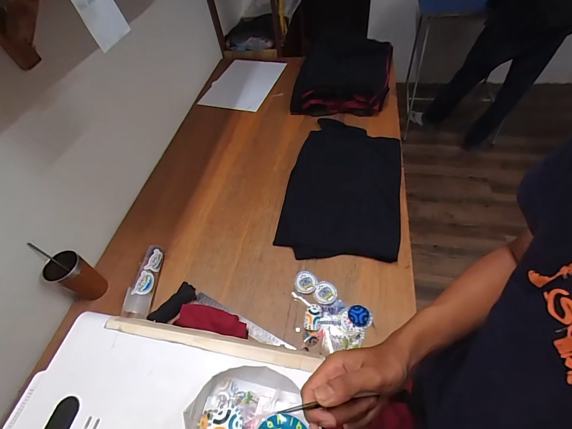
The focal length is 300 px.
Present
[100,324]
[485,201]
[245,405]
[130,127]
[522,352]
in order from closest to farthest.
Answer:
1. [522,352]
2. [245,405]
3. [100,324]
4. [130,127]
5. [485,201]

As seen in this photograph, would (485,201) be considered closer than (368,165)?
No

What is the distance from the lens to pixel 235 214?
3.117ft

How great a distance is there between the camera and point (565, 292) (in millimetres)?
260

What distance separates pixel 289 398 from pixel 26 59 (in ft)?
2.847

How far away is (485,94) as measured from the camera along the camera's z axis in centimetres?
235.3

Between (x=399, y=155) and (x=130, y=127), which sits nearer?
(x=399, y=155)

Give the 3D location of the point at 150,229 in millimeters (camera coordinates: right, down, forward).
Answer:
(-416, 46, 914)

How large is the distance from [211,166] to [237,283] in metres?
0.464

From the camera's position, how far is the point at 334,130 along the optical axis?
1.090m

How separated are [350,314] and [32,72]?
92.2 centimetres

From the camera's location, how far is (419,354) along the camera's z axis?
34.3 cm

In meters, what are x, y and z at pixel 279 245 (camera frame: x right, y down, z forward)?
(-0.019, 0.089, 0.860)

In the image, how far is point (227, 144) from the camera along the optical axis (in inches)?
44.93

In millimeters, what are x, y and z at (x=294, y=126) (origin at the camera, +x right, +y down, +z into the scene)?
(35, -353, 1192)

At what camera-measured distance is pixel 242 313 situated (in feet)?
2.435

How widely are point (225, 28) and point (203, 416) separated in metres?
1.685

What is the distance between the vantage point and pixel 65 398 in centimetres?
51.4

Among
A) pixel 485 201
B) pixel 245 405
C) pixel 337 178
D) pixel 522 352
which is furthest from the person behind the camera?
pixel 485 201

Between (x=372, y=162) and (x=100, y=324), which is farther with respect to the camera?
(x=372, y=162)

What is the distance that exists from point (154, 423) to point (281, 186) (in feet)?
2.311

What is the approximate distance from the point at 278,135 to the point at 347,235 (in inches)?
20.75

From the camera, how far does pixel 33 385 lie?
0.537 metres
